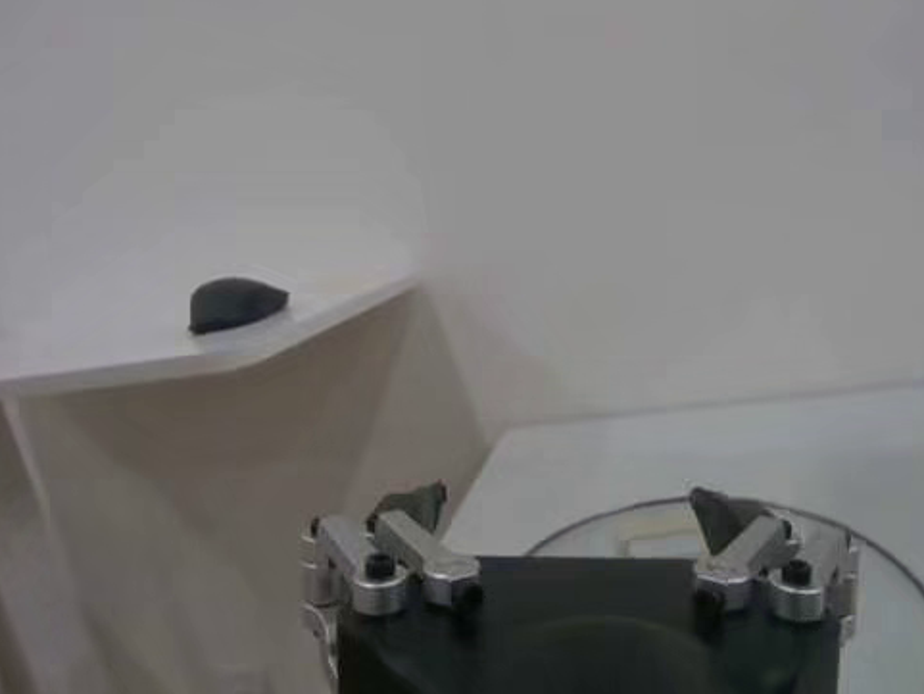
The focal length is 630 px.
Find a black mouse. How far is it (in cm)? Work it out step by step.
Position in the image: (233, 302)
Edge pixels: (190, 310), (285, 291)
Apparent span = sqrt((285 - 190)**2 + (310 - 291)**2) = 97 px
Physical span ~ 8.2 cm
Depth = focal length * physical span / apparent span = 630 * 8.2 / 97 = 53.3 cm
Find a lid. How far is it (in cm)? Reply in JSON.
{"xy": [899, 648], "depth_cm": 35.9}
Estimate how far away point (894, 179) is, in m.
0.652
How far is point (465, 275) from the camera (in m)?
0.744
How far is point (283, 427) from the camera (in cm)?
84.2
